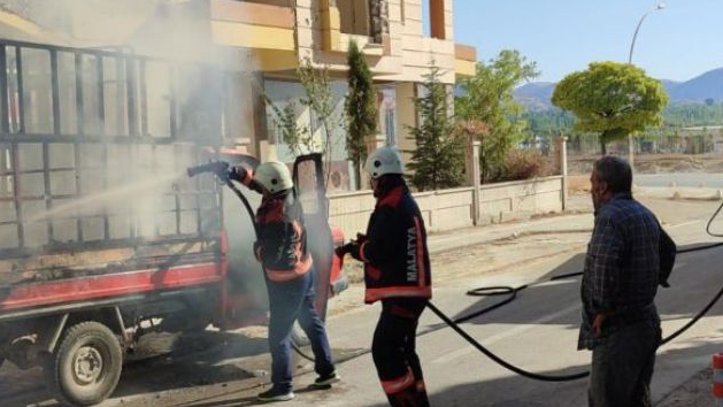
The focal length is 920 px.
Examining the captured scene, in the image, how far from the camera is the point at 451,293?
12513 mm

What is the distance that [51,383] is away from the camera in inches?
267

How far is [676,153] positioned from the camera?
71.5m

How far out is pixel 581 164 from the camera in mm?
55945

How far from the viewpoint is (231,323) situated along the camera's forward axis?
8.05 meters

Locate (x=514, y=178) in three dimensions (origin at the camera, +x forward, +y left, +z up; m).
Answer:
(27.54, -4.56, 0.74)

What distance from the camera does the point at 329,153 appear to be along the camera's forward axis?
2306cm

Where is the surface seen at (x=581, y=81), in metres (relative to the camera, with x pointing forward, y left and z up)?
(40.75, -9.68, 5.39)

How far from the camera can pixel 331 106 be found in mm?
23247

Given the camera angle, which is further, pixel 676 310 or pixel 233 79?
pixel 233 79

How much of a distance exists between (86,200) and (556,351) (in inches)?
169

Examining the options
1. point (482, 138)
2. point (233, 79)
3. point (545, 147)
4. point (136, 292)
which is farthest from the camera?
point (545, 147)

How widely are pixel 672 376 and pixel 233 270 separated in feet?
12.3

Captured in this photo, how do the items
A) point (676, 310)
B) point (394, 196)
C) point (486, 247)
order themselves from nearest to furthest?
point (394, 196)
point (676, 310)
point (486, 247)

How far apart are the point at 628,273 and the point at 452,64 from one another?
26.2 meters

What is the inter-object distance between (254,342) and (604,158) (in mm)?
5531

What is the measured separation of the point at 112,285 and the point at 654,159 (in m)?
63.2

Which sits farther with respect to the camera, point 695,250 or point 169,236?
point 695,250

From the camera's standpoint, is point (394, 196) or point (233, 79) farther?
point (233, 79)

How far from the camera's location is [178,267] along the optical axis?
7.59 metres

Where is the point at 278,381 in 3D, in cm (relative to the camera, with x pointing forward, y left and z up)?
(684, 61, -132)

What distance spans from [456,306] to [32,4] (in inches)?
372

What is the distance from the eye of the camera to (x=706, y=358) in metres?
7.77
